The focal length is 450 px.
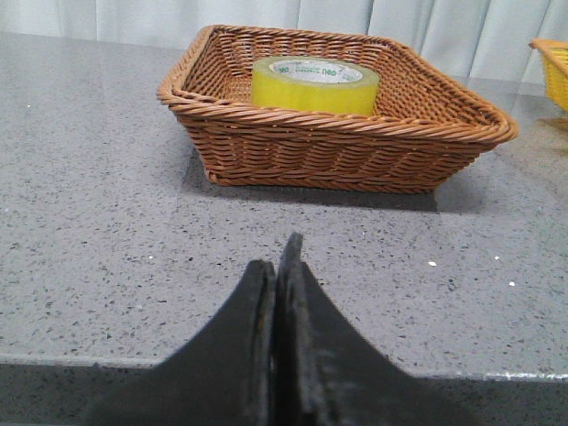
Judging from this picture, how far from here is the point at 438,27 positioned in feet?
2.37

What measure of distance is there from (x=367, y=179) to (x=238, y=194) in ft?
0.30

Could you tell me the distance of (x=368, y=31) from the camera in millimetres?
714

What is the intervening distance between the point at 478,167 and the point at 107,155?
317 mm

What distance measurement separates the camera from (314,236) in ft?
0.91

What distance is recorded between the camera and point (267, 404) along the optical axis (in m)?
0.07

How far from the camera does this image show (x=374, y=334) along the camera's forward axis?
0.21 m

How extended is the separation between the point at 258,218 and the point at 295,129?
0.200ft

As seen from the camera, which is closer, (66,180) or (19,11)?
(66,180)

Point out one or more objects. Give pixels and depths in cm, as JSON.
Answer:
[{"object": "tape", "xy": [315, 83], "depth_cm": 34.7}, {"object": "brown basket", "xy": [336, 129], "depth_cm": 27.0}]

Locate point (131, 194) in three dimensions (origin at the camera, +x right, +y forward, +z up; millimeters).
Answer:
(-101, 297, 12)

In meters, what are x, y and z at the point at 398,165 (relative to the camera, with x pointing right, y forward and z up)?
(0.078, 0.308, 0.033)

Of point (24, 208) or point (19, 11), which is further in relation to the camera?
point (19, 11)

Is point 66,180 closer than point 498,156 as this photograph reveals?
Yes

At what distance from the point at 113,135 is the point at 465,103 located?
29.1 cm

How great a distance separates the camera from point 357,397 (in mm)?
62

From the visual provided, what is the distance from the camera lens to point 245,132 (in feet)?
0.90

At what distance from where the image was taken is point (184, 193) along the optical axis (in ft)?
1.00
